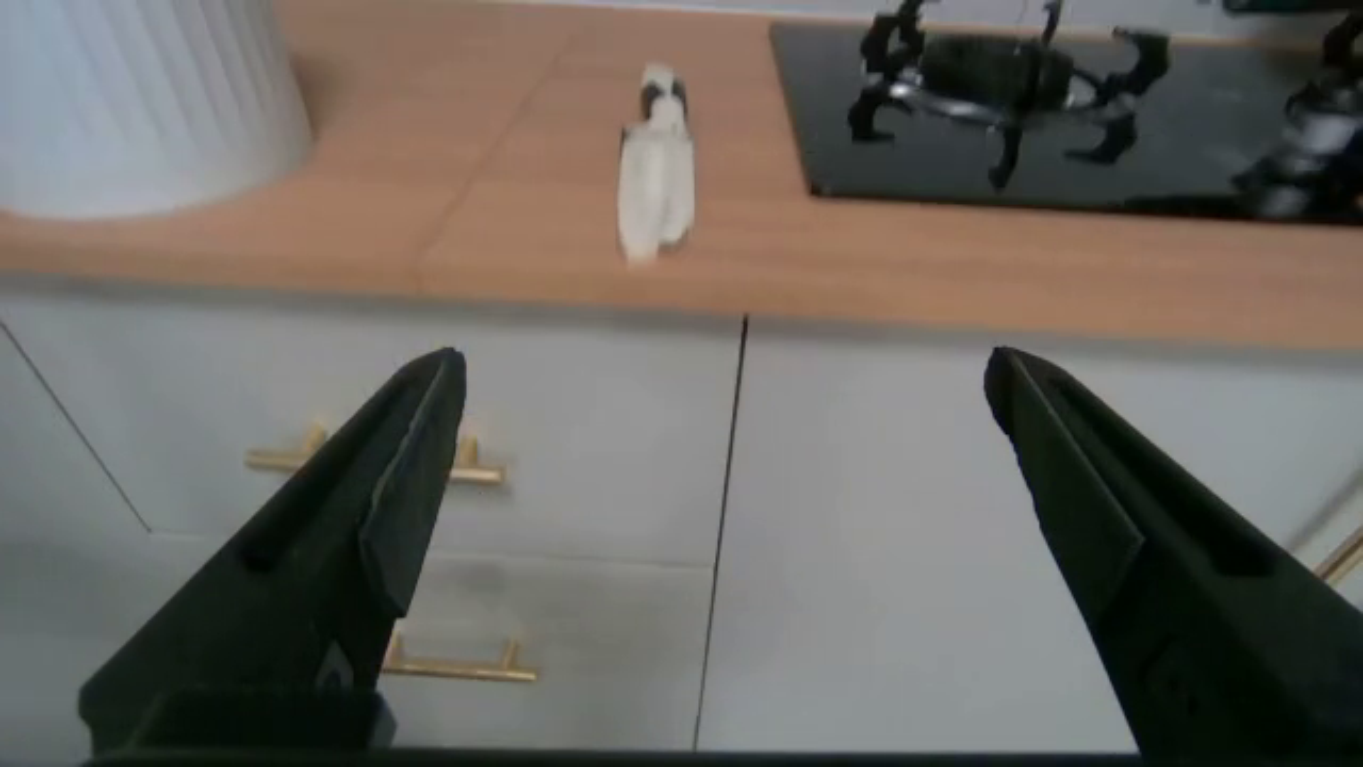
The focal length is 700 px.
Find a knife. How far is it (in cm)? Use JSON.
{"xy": [657, 160], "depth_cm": 40.7}
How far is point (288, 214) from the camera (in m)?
0.358
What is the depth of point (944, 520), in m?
0.517
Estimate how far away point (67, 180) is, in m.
0.341
